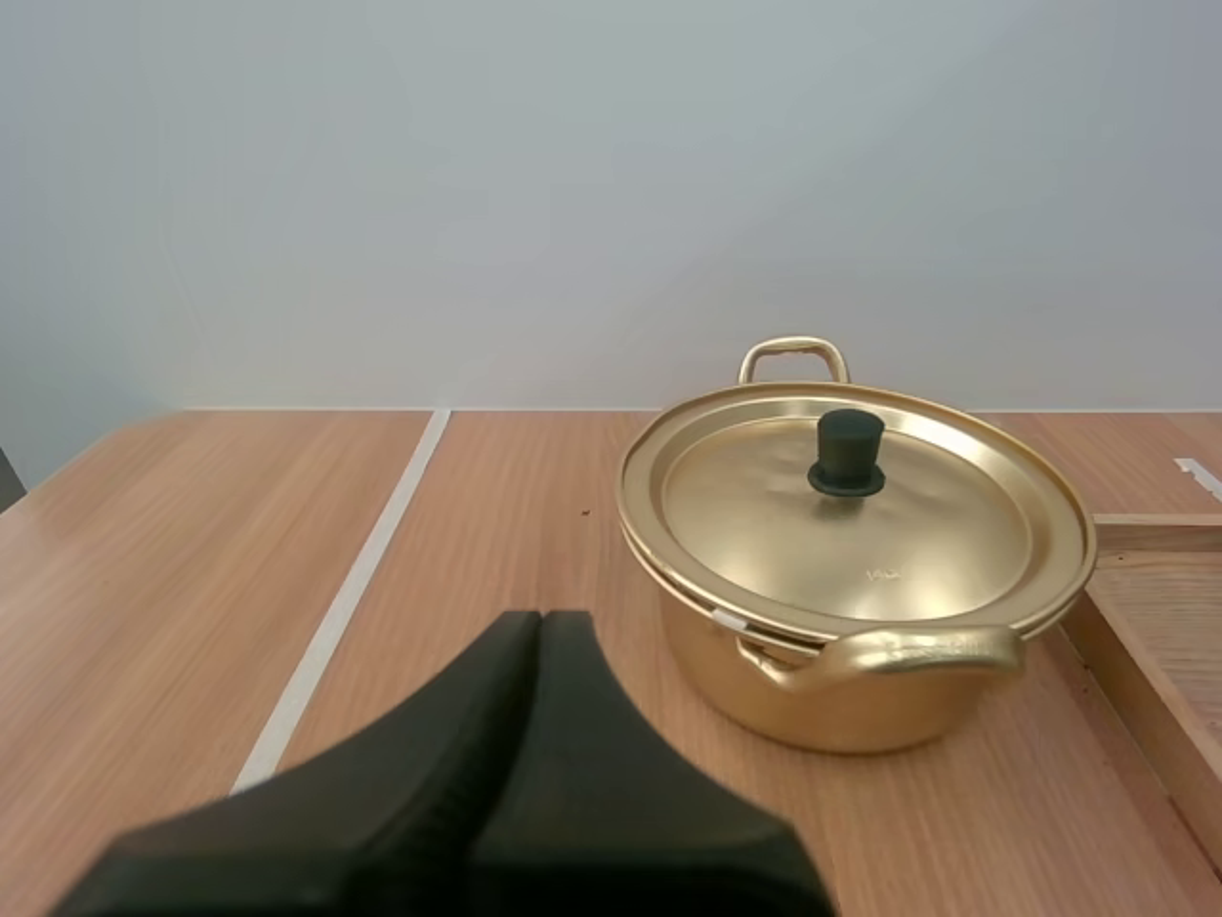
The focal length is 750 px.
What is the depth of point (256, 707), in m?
0.285
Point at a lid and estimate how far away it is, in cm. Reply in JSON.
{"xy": [825, 511], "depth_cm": 26.2}
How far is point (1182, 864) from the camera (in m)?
0.228
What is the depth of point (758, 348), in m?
0.359
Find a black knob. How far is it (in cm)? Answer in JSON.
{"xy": [850, 434], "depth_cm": 26.1}
